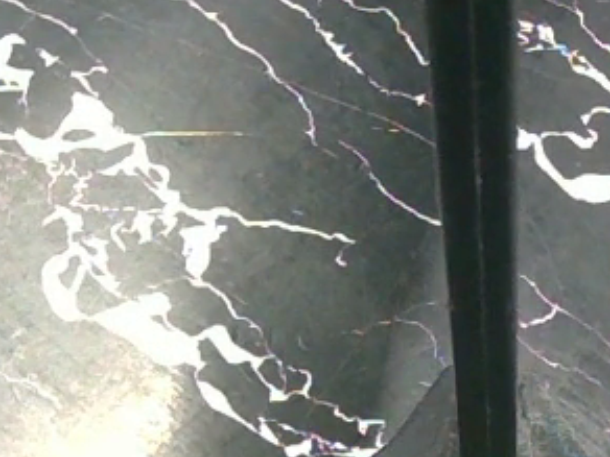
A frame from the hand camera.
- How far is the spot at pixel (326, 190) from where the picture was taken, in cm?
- 30.4 centimetres
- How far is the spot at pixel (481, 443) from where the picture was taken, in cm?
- 8.5 centimetres
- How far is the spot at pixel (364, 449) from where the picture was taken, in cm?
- 26.7 centimetres
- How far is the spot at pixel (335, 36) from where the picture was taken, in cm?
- 33.4 centimetres
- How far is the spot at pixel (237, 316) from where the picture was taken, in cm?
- 27.9 centimetres
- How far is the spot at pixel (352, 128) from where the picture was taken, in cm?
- 31.7 centimetres
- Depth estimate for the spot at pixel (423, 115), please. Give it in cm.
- 32.5 centimetres
